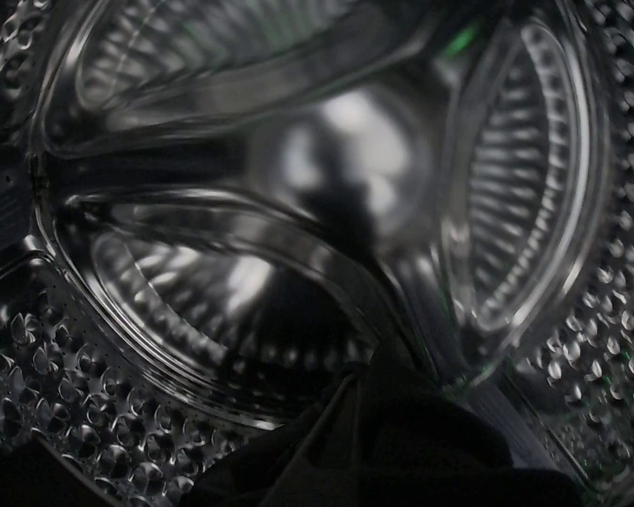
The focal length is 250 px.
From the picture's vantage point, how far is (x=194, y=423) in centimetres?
19.4

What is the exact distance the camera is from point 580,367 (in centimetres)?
12.8

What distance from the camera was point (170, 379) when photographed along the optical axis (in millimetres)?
199

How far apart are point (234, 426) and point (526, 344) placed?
1.014 feet

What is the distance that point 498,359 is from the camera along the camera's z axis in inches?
8.19

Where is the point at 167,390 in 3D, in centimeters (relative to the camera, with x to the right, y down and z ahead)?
(-14.2, 12.4, 19.7)

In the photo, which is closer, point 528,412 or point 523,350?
point 528,412

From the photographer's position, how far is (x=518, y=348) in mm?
199

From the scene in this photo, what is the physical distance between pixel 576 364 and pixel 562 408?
0.144 feet

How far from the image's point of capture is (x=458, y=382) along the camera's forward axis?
7.95 inches

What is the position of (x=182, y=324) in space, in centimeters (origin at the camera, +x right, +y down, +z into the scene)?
(-11.4, 5.9, 19.5)

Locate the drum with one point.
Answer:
[330,167]

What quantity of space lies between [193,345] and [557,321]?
0.35m

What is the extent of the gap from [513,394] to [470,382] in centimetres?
4.8

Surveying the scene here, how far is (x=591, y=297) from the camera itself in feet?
0.46

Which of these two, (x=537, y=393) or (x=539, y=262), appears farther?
(x=539, y=262)

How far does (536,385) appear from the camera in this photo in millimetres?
161
